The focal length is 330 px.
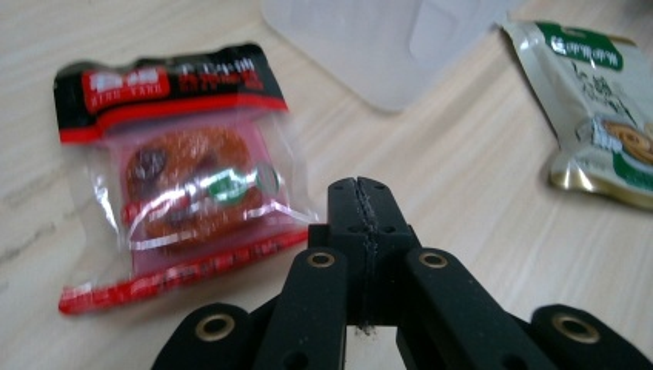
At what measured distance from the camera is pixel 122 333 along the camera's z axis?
138mm

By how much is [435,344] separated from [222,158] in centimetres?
12.9

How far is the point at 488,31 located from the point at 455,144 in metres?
0.131

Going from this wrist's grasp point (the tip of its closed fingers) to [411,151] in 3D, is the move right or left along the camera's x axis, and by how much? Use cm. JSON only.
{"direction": "right", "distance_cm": 4.3}

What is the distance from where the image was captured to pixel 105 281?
146 millimetres

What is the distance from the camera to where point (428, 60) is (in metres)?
0.245

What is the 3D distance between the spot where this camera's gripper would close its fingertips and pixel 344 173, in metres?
0.079

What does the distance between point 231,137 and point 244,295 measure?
0.076 metres

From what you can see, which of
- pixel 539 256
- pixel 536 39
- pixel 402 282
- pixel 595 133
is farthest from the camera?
pixel 536 39

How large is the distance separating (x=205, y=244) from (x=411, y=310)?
10.1 centimetres

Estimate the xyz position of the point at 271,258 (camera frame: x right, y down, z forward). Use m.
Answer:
(-0.026, 0.036, 0.162)

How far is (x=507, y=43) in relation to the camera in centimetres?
27.5

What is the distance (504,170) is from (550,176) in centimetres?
2.7

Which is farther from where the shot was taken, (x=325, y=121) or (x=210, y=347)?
(x=325, y=121)

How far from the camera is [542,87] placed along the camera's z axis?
25.1 centimetres

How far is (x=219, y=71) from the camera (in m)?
0.193

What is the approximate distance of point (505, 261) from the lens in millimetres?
181

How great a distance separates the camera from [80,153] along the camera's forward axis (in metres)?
0.171

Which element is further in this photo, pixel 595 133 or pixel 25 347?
pixel 595 133

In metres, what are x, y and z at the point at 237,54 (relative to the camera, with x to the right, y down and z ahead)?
(-0.055, -0.082, 0.211)

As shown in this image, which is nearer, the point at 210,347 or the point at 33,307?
the point at 210,347

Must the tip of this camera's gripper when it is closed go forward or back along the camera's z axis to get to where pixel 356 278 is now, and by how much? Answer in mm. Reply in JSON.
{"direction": "back", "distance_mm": 34}

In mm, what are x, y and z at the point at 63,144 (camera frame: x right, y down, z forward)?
(-125, -19, 158)

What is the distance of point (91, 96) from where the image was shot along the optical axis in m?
0.167

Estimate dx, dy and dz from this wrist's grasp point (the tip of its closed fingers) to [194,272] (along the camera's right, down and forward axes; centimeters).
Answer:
(-6.5, 3.0, 2.6)

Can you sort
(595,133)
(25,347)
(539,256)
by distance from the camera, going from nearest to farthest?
(25,347) → (539,256) → (595,133)

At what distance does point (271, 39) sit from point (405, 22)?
107 mm
